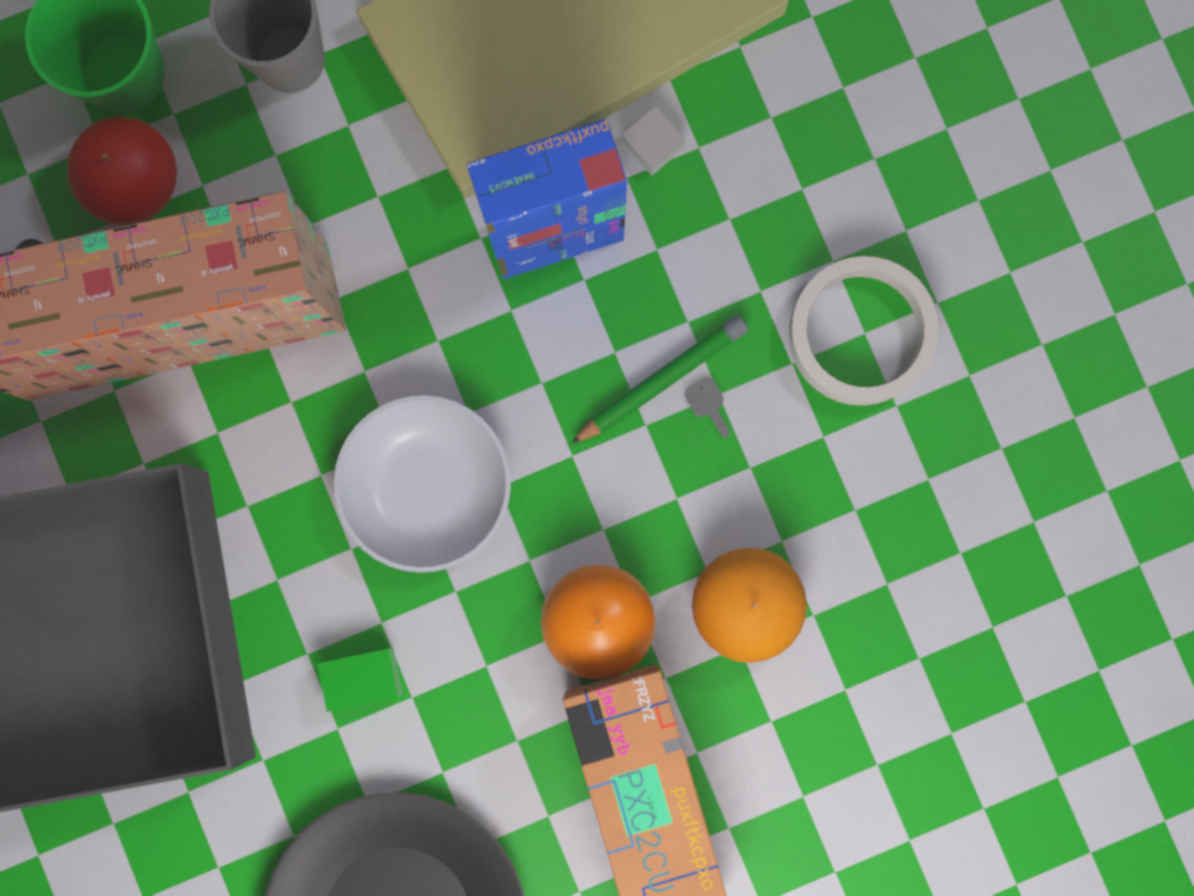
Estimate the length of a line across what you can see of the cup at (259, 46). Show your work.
Real size ≈ 6.3 cm
Edge pixels: (221, 46), (322, 46)
Size in the image = 322 - 221 = 101 px
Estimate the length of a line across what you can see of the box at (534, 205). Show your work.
Real size ≈ 8.3 cm
Edge pixels: (485, 221), (625, 176)
Size in the image = √((625 - 485)² + (221 - 176)²) = 147 px
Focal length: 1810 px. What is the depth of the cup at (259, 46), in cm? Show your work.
Depth = focal length × real size / size in the image = 1810 × 6.3 / 101 = 112.9 cm
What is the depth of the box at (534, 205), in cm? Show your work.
Depth = focal length × real size / size in the image = 1810 × 8.3 / 147 = 102.2 cm
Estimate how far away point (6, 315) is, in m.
1.029
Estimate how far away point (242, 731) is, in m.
1.141
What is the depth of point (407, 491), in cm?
117.7
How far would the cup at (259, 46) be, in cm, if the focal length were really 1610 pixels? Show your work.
Depth = focal length × real size / size in the image = 1610 × 6.3 / 101 = 100.4 cm
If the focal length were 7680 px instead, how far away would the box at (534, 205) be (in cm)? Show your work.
Depth = focal length × real size / size in the image = 7680 × 8.3 / 147 = 433.6 cm
